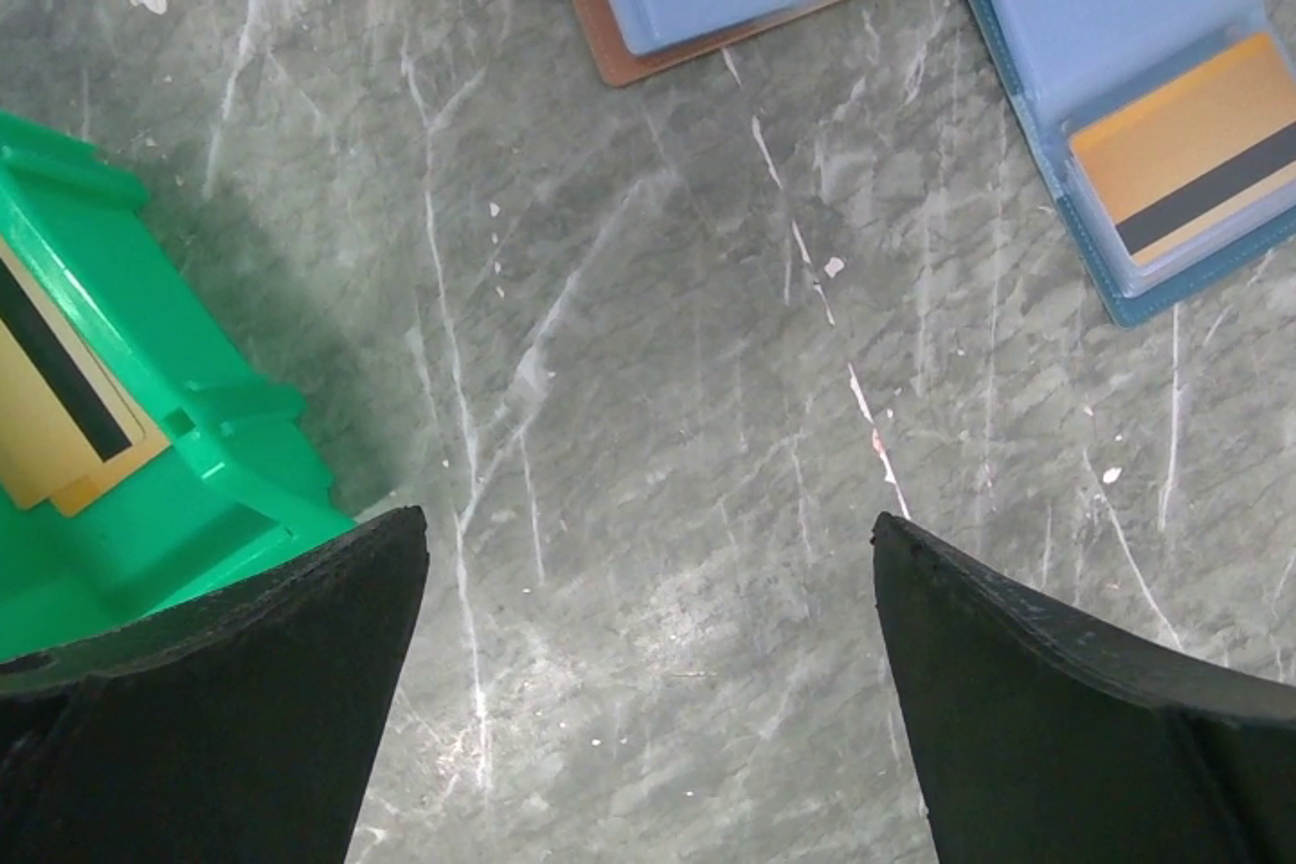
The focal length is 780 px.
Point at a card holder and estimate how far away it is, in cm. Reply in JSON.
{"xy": [1170, 121], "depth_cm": 28.4}
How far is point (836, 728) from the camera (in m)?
0.317
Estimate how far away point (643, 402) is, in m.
0.296
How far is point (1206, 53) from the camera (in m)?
0.284
